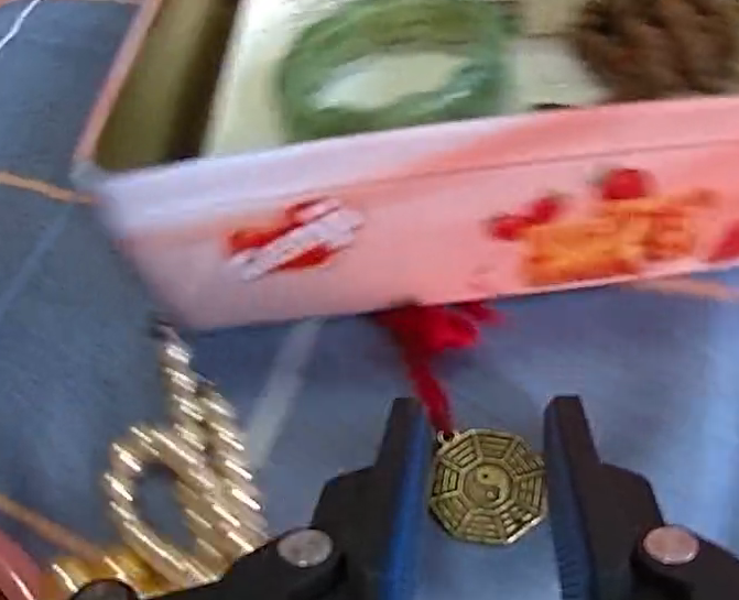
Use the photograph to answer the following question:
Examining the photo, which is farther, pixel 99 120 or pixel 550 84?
pixel 550 84

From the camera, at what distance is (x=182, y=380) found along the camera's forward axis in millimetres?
149

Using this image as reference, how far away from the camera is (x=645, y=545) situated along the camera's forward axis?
7.3 cm

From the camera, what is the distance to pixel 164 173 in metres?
0.119

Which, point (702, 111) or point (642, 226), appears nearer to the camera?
point (702, 111)

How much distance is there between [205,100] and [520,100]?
0.291ft

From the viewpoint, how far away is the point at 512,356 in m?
0.137

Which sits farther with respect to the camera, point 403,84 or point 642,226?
point 403,84

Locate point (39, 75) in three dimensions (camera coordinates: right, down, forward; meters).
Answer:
(-0.130, -0.082, 0.226)

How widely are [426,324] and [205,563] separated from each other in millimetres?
68

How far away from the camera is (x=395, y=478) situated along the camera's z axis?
0.092 metres

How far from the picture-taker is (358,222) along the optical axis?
0.128 meters

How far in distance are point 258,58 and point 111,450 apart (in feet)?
0.403

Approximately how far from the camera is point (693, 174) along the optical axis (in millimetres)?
117

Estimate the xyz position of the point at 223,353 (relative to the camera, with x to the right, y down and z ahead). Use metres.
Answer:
(-0.034, 0.013, 0.152)

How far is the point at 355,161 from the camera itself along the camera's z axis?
117 millimetres

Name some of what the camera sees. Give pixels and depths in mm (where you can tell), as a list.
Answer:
- brass octagonal pendant [487, 497]: 114 mm
- gold bead necklace [178, 480]
- open pink tin [553, 205]: 125 mm
- red tassel cord [437, 342]
- green bangle [399, 62]
